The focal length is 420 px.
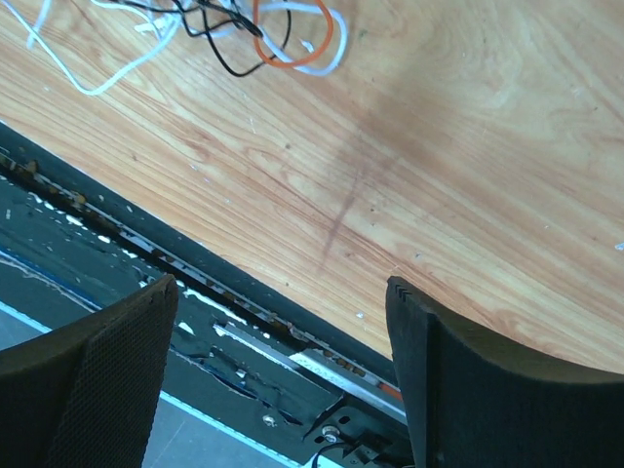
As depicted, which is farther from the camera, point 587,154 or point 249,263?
point 249,263

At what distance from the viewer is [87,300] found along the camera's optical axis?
30.9 cm

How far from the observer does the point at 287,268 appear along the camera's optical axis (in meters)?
0.26

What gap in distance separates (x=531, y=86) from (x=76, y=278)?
30.9 centimetres

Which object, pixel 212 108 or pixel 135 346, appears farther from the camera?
pixel 212 108

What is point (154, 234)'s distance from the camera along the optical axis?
0.28 meters

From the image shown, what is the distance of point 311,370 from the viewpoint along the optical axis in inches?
12.23

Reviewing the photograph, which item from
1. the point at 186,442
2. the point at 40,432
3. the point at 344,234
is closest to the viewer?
the point at 40,432

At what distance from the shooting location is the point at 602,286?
23.4 centimetres

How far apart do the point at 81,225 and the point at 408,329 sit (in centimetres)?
24.4

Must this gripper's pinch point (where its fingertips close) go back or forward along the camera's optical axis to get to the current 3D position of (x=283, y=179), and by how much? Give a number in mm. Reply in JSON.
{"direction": "forward", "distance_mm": 84}

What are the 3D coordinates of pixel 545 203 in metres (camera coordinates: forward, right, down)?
(0.215, 0.119, -0.016)

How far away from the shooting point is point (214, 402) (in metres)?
0.34

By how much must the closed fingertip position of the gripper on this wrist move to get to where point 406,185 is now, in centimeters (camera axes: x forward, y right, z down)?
(7.4, 6.0, -4.4)

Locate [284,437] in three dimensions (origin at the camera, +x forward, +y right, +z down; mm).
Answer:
(351, -24, 171)

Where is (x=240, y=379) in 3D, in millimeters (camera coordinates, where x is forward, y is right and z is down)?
(326, -56, 114)

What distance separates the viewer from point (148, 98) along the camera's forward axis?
0.22 m

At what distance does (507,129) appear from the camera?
200 mm

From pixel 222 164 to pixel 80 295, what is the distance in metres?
0.17

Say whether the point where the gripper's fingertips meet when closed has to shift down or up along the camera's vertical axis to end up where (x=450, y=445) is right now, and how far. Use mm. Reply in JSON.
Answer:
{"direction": "down", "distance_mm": 25}

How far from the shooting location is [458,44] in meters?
0.18

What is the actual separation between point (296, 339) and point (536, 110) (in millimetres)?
210

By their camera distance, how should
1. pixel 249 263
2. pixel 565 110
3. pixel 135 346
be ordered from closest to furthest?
pixel 135 346 < pixel 565 110 < pixel 249 263

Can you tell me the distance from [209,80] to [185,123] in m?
0.03

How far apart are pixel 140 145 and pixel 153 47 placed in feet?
0.18

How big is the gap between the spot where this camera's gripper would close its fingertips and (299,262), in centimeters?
11.1
